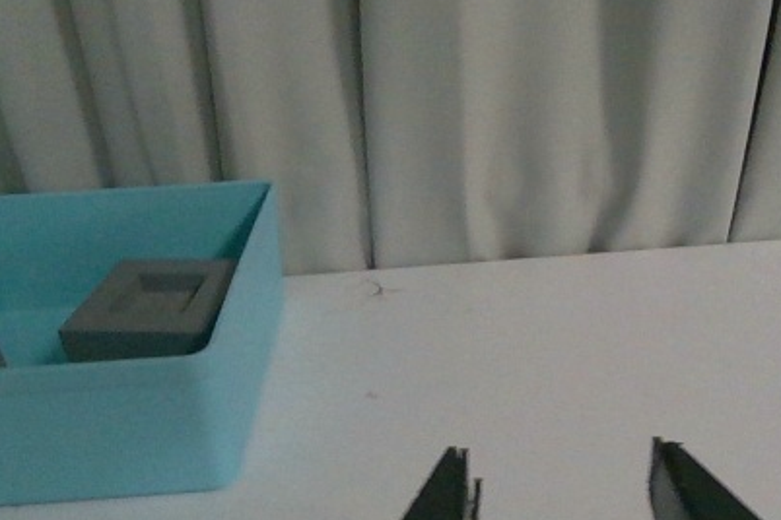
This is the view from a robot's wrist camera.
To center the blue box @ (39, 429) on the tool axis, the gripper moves 243 millimeters left and 209 millimeters down.
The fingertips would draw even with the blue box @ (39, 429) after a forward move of 250 millimeters.
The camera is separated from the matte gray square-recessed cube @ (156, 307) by 491 millimeters.
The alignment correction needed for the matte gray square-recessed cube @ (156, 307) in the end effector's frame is 206 millimeters left and 187 millimeters down.
